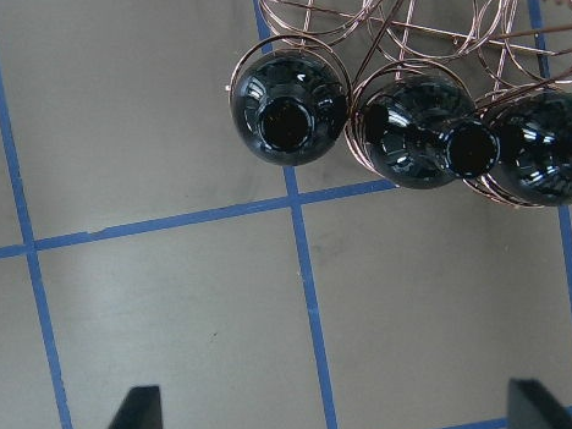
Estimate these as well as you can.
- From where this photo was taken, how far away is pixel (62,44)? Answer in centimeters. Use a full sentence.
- The depth of pixel (62,44) is 49.9 centimeters.
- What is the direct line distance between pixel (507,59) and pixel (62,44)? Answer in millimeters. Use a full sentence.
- Taking depth into account, pixel (507,59) and pixel (62,44) are 395 millimeters apart.
